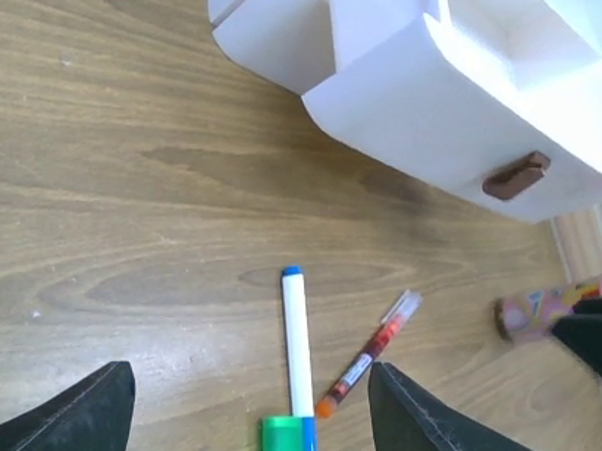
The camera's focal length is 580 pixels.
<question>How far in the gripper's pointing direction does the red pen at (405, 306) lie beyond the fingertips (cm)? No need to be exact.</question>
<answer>Roughly 19 centimeters.</answer>
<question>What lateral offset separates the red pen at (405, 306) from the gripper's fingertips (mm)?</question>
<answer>Something like 106 millimeters to the right.</answer>
